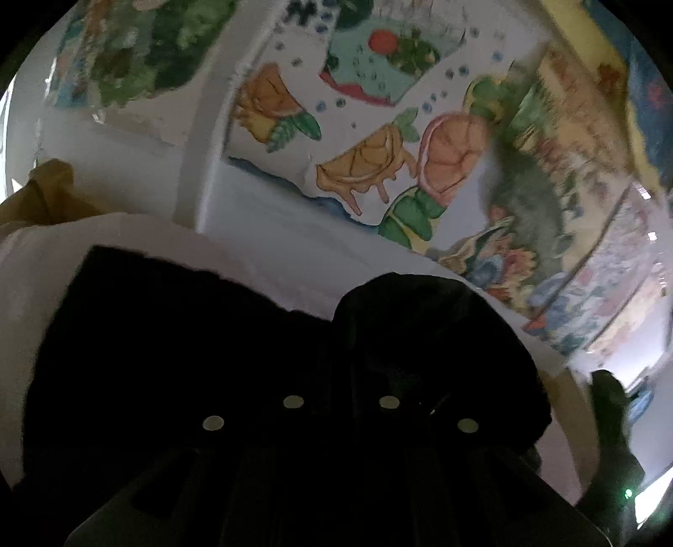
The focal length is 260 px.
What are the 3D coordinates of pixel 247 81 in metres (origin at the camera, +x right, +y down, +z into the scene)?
(-0.094, -0.205, 0.192)

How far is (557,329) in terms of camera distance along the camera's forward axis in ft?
1.305

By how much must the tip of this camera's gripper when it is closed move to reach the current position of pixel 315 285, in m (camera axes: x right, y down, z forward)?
(-0.031, -0.031, 0.207)

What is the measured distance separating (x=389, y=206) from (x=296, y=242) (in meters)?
0.122

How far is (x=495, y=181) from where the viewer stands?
24.3 cm

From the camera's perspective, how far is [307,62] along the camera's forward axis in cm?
17.9

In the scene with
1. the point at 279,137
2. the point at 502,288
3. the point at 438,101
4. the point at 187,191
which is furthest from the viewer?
the point at 502,288

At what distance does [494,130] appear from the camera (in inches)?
8.02

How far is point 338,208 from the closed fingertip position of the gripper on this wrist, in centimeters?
19.5

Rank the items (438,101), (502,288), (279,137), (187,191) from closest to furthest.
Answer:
(438,101) < (279,137) < (187,191) < (502,288)

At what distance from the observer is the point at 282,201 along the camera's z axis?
11.20 inches

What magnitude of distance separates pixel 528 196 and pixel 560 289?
213mm

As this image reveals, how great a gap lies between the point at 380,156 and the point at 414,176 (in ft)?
0.138

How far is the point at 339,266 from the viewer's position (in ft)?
1.098

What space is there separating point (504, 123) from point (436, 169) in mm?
101

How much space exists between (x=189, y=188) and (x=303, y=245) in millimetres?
172

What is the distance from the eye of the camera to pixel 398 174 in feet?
0.827

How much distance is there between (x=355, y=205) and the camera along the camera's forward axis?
0.921 ft

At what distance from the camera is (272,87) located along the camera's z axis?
7.76 inches

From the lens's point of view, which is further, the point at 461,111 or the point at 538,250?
the point at 538,250

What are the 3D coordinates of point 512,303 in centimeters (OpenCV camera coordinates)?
(28.9, 3.5, 36.1)

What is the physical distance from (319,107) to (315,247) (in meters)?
0.170

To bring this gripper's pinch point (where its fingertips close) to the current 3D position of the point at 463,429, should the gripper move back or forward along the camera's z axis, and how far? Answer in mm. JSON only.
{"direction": "back", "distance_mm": 71}

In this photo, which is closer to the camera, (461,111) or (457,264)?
(461,111)

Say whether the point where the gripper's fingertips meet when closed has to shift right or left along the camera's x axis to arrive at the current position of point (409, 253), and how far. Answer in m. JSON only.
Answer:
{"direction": "right", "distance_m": 0.089}

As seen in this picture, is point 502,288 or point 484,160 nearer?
point 484,160

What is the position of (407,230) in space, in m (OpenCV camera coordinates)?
(0.081, -0.062, 0.297)
